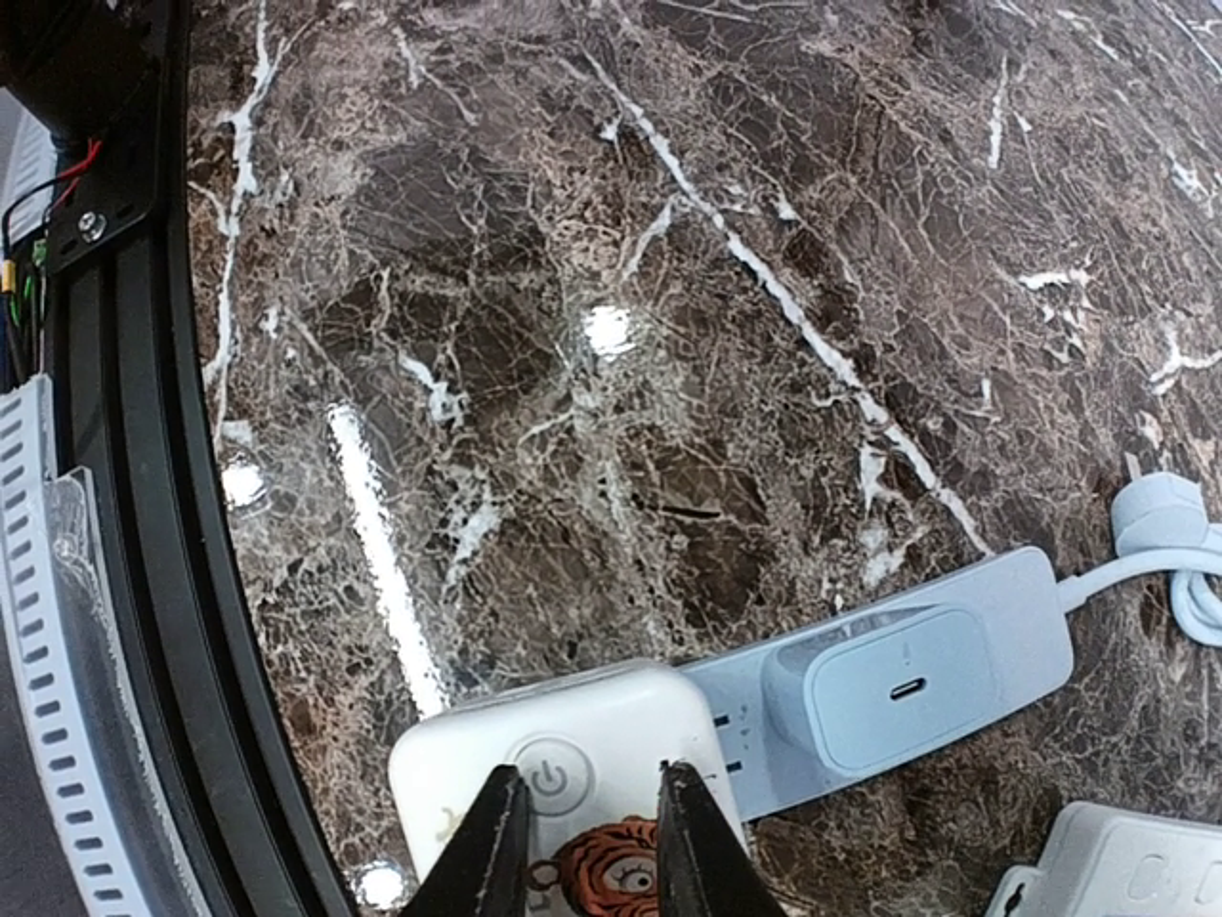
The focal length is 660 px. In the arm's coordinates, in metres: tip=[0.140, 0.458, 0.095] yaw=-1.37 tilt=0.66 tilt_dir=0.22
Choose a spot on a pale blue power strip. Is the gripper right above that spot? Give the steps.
Pale blue power strip: pixel (821, 707)
Spot straight below the gripper: (595, 792)
Gap right in the image ~ 0.043 m
Gap up in the image ~ 0.009 m
Image right, in the arm's axes = (cos(yaw), sin(yaw)) = (cos(-1.37), sin(-1.37)) = (0.199, -0.980)
Image up, in the arm's axes = (-sin(yaw), cos(yaw)) = (0.980, 0.199)
Move = gap right * image right + gap up * image up = 0.043 * (0.199, -0.980) + 0.009 * (0.980, 0.199) = (0.017, -0.040) m
Goal = tip + move = (0.140, 0.458) + (0.017, -0.040) = (0.157, 0.418) m
Distance to move = sqrt(0.017**2 + (-0.040)**2) = 0.043 m
Lined up (within 0.02 m)? 0.043 >= 0.02, so no
